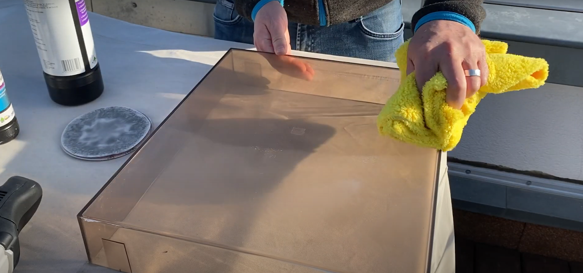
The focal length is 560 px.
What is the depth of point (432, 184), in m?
0.732
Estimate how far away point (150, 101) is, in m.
0.926
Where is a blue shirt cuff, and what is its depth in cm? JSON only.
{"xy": [445, 17], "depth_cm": 80.8}
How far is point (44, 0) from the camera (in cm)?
77.2
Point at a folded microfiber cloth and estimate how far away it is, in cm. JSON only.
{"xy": [434, 106], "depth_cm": 71.2}
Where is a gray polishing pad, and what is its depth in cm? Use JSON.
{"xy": [106, 133], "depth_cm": 84.0}
